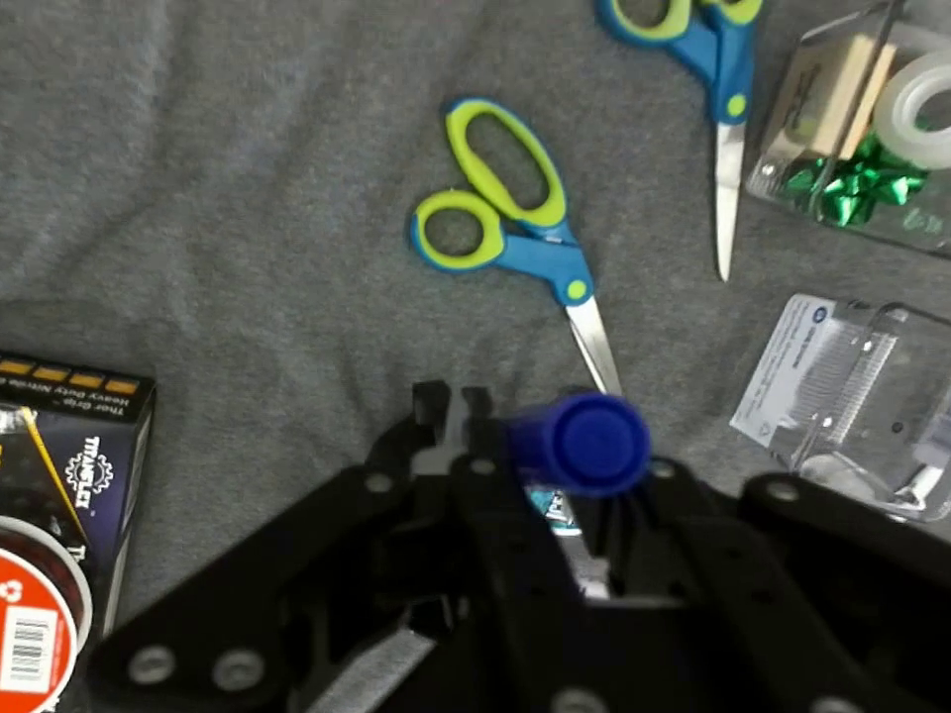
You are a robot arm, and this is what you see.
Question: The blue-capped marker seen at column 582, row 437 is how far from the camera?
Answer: That's 12.9 cm.

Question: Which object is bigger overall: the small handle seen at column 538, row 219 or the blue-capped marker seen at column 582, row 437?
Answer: The small handle, by longest dimension.

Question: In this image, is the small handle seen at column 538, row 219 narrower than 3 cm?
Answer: no

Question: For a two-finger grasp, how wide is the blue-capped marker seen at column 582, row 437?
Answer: Close to 1.8 cm.

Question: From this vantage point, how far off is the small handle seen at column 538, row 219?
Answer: About 38.3 cm.

